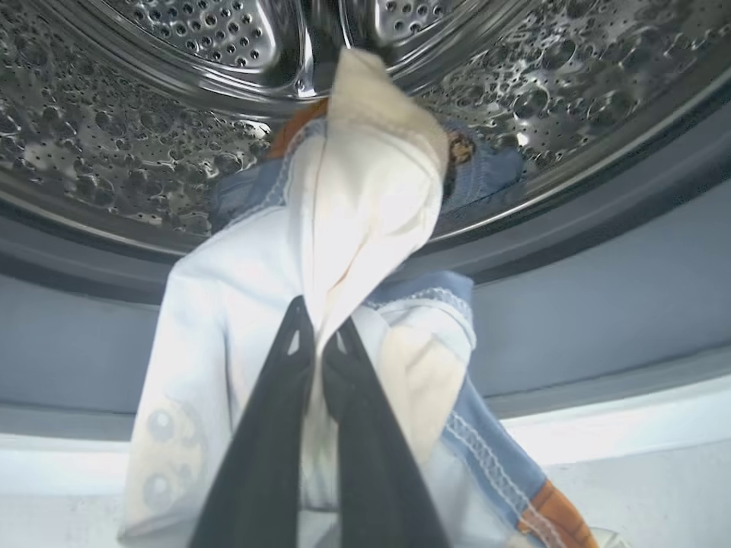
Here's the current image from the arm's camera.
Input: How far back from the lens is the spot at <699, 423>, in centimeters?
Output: 17.7 cm
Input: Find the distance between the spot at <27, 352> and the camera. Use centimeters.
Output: 13.3 cm
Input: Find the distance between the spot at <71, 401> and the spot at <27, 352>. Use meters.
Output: 0.027 m
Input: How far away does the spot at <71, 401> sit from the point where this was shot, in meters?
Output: 0.143 m
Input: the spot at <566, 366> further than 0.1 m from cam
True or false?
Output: True
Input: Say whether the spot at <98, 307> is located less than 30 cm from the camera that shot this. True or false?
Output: True
